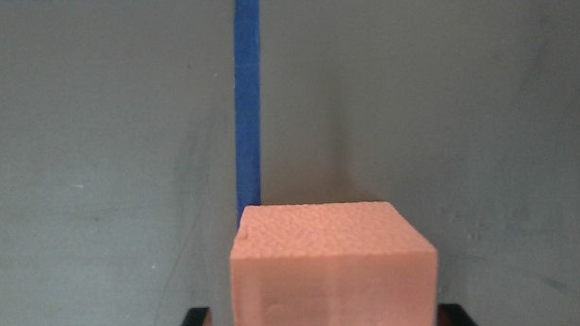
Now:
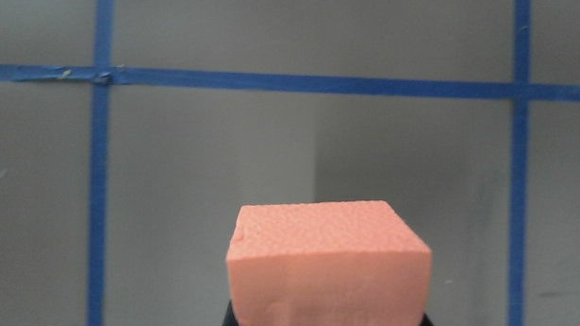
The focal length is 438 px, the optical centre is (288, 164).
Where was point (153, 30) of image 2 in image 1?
out of view
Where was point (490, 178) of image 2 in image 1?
[212, 116]
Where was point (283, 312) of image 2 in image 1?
moved
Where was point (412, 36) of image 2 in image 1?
out of view
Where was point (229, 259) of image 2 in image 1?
moved
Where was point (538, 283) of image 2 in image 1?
hidden
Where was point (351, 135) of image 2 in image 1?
[1, 63]
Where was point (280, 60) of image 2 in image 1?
out of view
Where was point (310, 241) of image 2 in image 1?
moved
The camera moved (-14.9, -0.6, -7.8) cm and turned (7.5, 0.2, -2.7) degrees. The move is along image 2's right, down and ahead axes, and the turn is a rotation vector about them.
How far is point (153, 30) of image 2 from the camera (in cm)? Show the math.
Same point in image 1: out of view, so can't triangulate
Estimated depth ≈ 25.2 cm
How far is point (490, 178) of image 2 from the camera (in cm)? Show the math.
Same point in image 1: (212, 116)
Lens distortion: small
Without the rotation = (212, 116) rotated by (-7.5, -0.2, 2.7) degrees = (212, 170)
Parallax in x = 212 - 490 = -278 px
Pixels from centre = 212 - 288 = -76 px
Depth = (focal length × move right - pixels from centre × move ahead) / parallax = (438 × (-14.9) - (-76) × (-7.8)) / (-278) = (-6526.2 - 592.8) / (-278) = -7119 / (-278) = 25.6 cm
